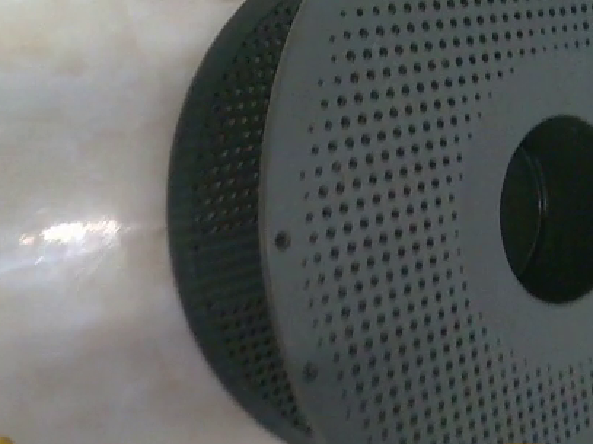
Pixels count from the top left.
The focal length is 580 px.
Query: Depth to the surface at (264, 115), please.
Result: roughly 190 mm
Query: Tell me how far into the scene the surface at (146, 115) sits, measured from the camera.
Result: roughly 174 mm
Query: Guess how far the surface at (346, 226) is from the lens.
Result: roughly 132 mm
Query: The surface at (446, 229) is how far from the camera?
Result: roughly 146 mm
